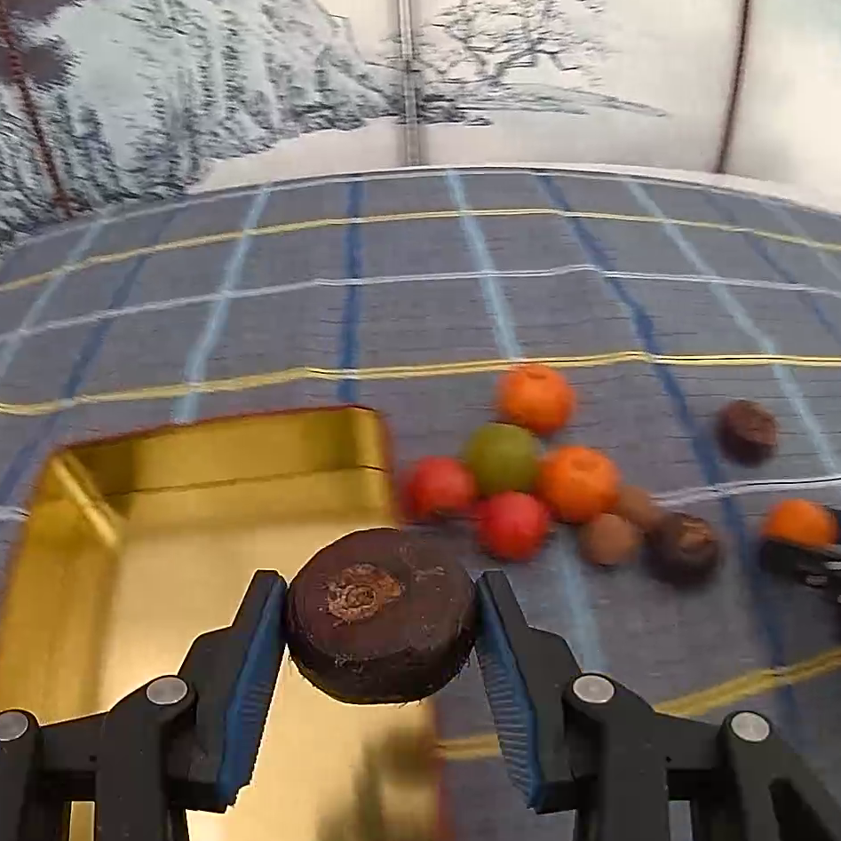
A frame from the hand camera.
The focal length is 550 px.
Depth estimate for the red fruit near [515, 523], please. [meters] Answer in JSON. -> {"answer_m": 0.236}
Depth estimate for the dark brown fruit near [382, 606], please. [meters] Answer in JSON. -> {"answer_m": 0.105}
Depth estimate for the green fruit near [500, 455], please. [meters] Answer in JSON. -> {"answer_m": 0.253}
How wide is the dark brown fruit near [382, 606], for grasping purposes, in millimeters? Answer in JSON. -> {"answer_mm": 38}
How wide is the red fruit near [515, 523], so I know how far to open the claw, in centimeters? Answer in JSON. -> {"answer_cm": 3.4}
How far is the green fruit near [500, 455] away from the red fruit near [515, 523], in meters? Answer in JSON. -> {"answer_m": 0.035}
